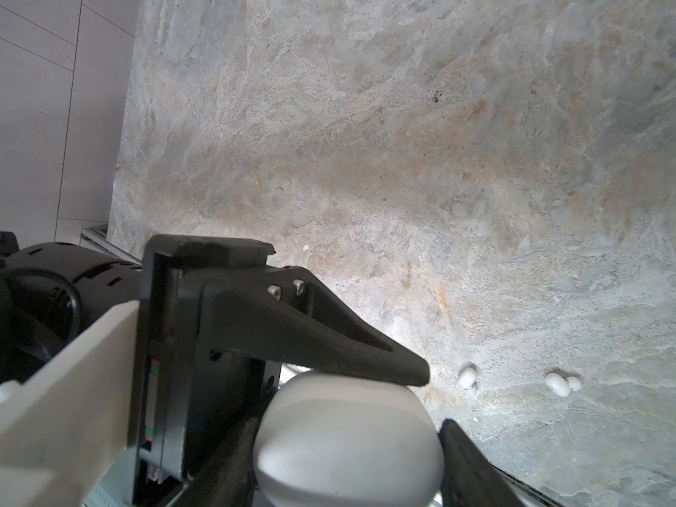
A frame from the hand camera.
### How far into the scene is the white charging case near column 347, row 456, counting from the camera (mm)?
Relative to the camera, the white charging case near column 347, row 456 sits at a depth of 79 mm.

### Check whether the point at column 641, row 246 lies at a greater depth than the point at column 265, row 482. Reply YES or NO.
YES

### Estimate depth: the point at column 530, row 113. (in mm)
Looking through the camera, the point at column 530, row 113 is about 278 mm away.

